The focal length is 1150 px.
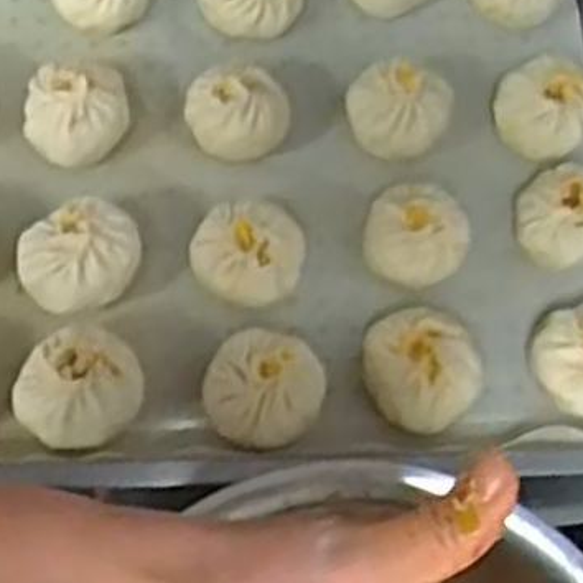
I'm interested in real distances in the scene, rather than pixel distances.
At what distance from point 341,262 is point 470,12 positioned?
0.653 feet

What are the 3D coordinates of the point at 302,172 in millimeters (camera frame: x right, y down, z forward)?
(6, -72, 696)

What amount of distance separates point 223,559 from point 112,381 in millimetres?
269

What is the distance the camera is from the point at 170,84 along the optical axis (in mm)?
727

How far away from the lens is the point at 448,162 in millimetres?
707

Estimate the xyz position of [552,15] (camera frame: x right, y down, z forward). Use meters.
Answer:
(0.170, -0.179, 0.735)

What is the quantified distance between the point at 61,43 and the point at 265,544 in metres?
0.478

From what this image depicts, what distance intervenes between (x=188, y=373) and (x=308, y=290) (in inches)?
3.24

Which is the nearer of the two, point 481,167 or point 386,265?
point 386,265

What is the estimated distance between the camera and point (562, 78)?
0.673 m

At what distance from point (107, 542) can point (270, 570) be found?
0.047m

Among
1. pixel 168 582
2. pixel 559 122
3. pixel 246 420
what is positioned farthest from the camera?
pixel 559 122

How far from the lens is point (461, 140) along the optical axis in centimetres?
71.3

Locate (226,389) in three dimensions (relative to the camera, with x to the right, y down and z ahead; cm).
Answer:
(-3.3, 5.0, 59.9)

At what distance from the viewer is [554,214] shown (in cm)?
64.5

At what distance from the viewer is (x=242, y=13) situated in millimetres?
709

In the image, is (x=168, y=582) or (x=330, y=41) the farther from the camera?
(x=330, y=41)

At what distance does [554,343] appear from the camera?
609mm

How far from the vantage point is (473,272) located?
0.683 meters

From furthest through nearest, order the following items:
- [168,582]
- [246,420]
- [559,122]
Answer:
[559,122]
[246,420]
[168,582]

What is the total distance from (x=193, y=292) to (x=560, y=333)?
0.206 m

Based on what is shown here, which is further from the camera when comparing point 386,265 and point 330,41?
point 330,41

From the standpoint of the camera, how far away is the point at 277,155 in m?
0.702
